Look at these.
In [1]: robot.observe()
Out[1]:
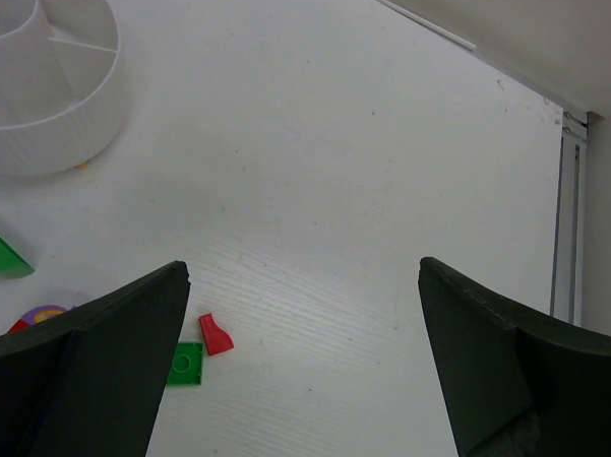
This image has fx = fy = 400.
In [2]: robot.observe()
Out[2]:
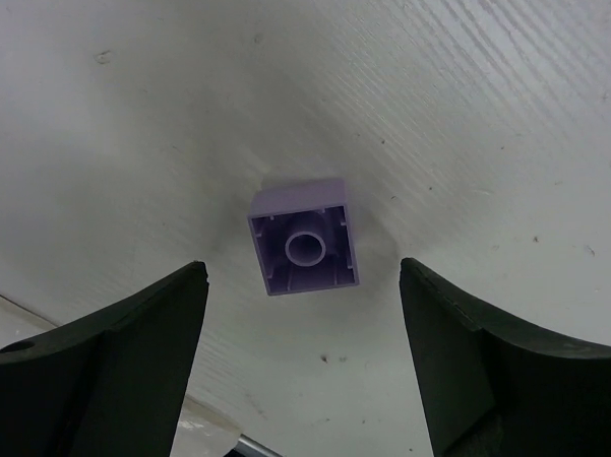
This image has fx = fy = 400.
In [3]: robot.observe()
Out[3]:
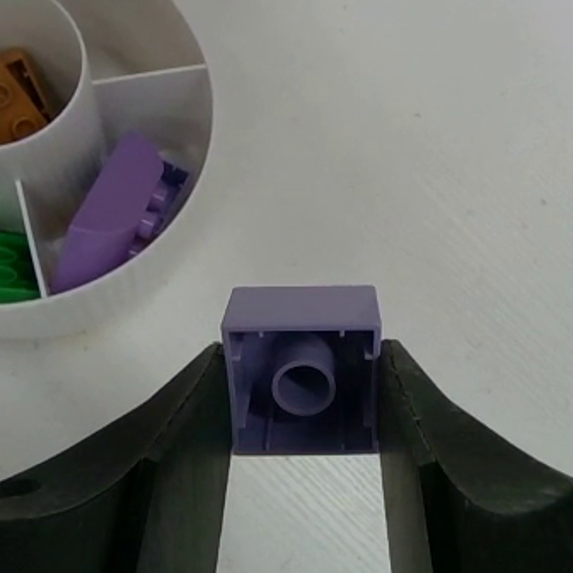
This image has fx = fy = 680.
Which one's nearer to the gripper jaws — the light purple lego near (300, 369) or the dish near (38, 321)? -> The light purple lego sits closer.
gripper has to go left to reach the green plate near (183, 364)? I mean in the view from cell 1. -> yes
